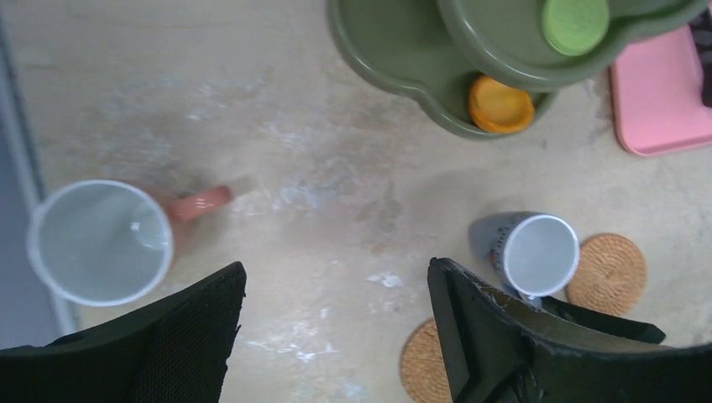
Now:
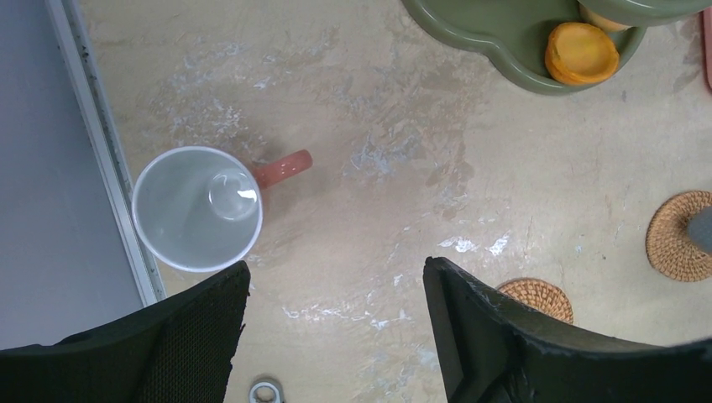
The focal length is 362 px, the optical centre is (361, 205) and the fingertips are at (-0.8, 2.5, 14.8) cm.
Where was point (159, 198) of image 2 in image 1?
[68, 228]
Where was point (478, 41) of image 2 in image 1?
[407, 87]
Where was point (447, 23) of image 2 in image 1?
[379, 69]
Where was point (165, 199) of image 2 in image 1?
[76, 229]
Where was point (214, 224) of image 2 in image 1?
[129, 255]
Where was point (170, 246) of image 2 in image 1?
[76, 278]
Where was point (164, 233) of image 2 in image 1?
[77, 260]
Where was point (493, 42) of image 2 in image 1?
[420, 89]
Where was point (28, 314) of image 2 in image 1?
out of view
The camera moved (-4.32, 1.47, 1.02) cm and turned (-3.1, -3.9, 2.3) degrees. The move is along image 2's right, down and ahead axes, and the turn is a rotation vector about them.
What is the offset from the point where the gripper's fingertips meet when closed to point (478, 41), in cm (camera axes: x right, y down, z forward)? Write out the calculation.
Match in image 1: (407, 87)
Lens distortion: small
Corrected for the turn = (407, 87) rotated by (3.1, 3.9, -2.3) degrees = (428, 61)
Parallax in x = 428 − 478 = -50 px
Pixels from centre = 428 − 361 = 67 px
Depth = (focal length × move right − pixels from centre × move ahead) / parallax = (362 × (-4.32) − 67 × 1.02) / (-50) = (-1563.84 − 68.34) / (-50) = -1632.18 / (-50) = 32.6 cm
Right of the camera = (x − centre x) × depth / focal length = (478 − 361) × 32.6 / 362 = 10.5 cm
Down from the camera = (y − centre y) × depth / focal length = (41 − 205) × 32.6 / 362 = -14.8 cm
Offset = (right, down, depth) − fingertips = (10.5, -14.8, 32.6) − (-0.8, 2.5, 14.8) = (11.3, -17.3, 17.8) cm
Is that point where the fingertips would close? no
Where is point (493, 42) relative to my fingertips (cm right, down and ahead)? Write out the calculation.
Match in image 1: (420, 89)
Lens distortion: small
Corrected for the turn = (420, 89) rotated by (3.1, 3.9, -2.3) degrees = (442, 62)
Parallax in x = 442 − 493 = -51 px
Pixels from centre = 442 − 361 = 81 px
Depth = (focal length × move right − pixels from centre × move ahead) / parallax = (362 × (-4.32) − 81 × 1.02) / (-51) = (-1563.84 − 82.62) / (-51) = -1646.46 / (-51) = 32.3 cm
Right of the camera ≈ 11.9 cm
Down from the camera ≈ -14.6 cm
Offset = (right, down, depth) − fingertips = (11.9, -14.6, 32.3) − (-0.8, 2.5, 14.8) = (12.7, -17.1, 17.5) cm
Is that point where the fingertips would close? no
